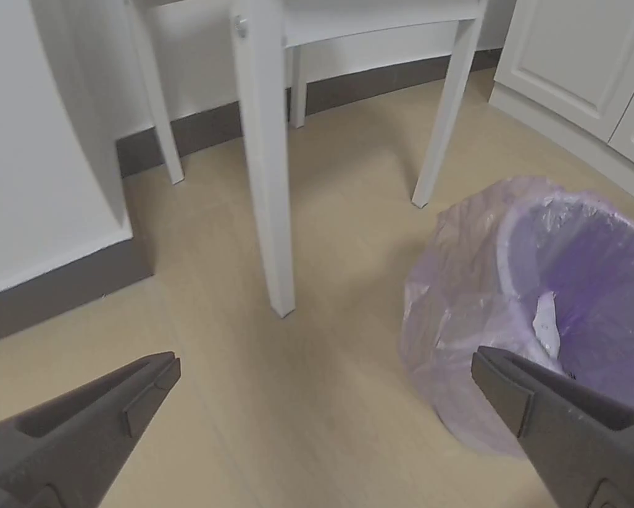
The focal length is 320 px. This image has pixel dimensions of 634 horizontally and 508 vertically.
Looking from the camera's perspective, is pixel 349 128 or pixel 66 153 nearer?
pixel 66 153

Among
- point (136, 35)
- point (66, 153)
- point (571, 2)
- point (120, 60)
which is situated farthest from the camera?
point (571, 2)

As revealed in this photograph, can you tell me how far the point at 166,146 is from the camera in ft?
1.758

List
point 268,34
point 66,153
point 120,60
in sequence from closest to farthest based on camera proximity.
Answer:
point 268,34, point 66,153, point 120,60

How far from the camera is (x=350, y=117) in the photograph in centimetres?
78.9

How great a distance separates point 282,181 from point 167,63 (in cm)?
45.5

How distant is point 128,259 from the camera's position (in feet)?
1.389

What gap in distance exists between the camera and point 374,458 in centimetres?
34.0

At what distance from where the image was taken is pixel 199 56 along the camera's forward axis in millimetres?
526

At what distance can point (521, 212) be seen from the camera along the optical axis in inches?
9.40

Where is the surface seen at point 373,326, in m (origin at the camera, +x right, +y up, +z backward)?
(0.077, -0.102, -0.442)

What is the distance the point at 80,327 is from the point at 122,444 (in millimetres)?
455

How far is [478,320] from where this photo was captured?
0.694 feet

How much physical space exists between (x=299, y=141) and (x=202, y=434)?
1.987 ft

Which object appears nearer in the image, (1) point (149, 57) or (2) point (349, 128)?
(1) point (149, 57)

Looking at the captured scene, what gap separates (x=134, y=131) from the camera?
1.817ft

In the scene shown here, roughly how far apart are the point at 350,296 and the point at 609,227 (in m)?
0.338

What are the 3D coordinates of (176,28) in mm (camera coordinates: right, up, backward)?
(-261, 403, -462)

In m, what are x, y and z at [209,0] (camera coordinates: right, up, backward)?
(-0.203, 0.457, -0.456)

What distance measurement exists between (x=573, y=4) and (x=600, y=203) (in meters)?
0.713

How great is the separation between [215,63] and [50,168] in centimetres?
41.2

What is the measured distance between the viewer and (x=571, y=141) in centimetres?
72.6

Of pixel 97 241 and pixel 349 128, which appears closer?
pixel 97 241
